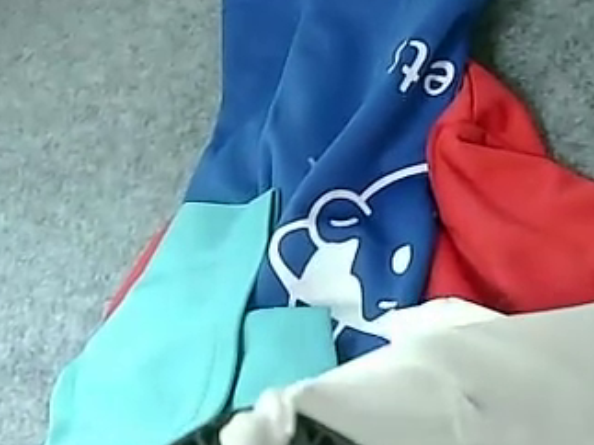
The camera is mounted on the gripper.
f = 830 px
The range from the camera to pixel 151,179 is 41 centimeters.
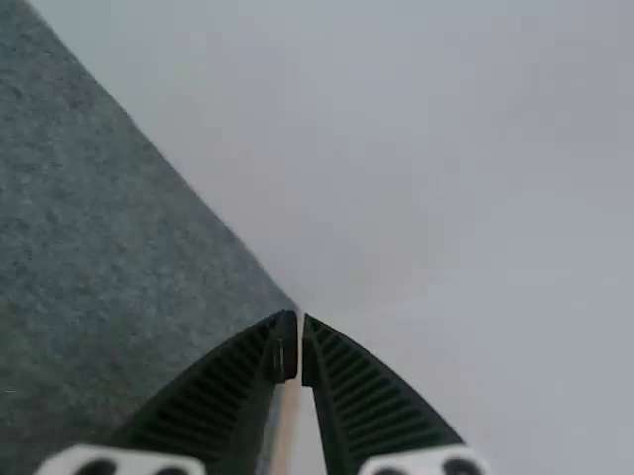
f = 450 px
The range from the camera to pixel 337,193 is 51 centimeters.
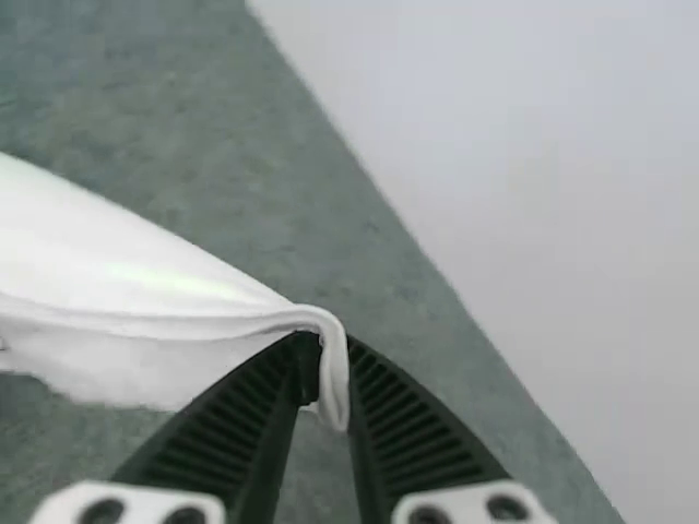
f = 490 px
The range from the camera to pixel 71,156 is 31 centimeters.
